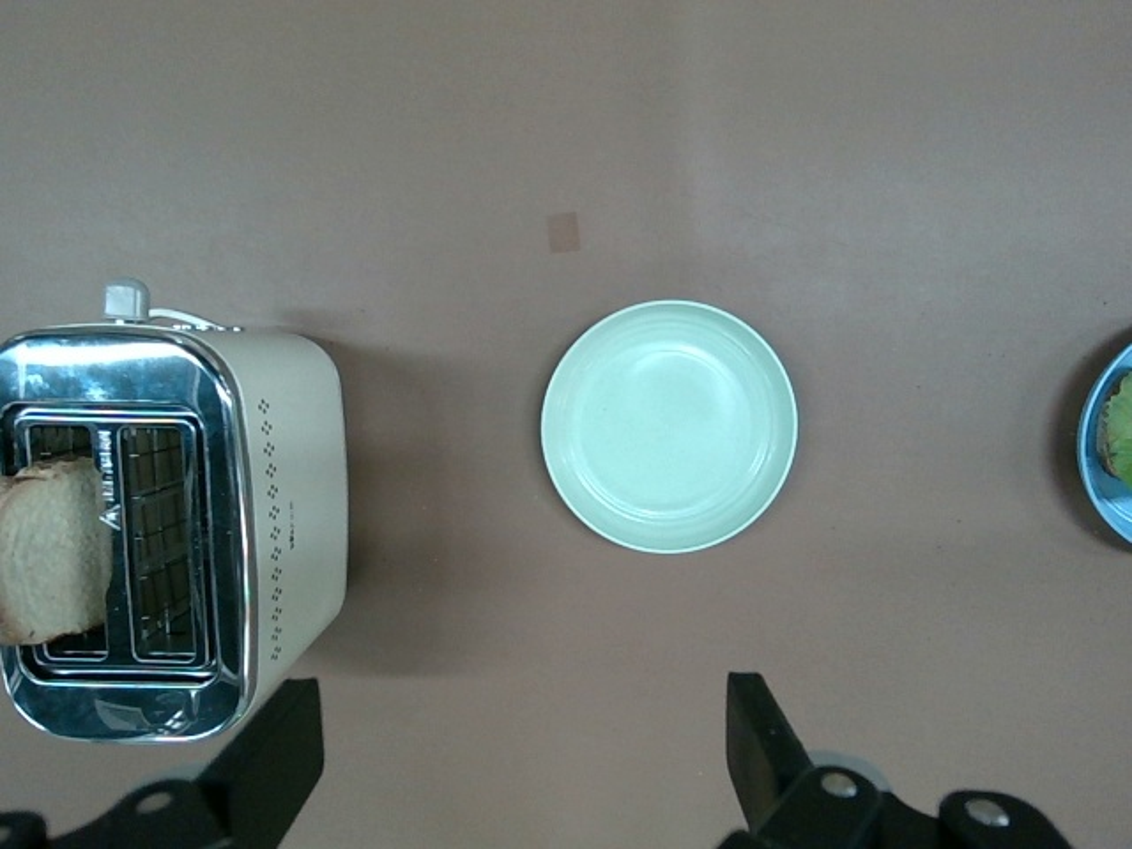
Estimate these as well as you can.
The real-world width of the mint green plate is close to 200 mm.
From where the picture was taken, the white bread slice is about 378 mm away.
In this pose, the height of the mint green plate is 19 mm.
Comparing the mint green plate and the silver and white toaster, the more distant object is the mint green plate.
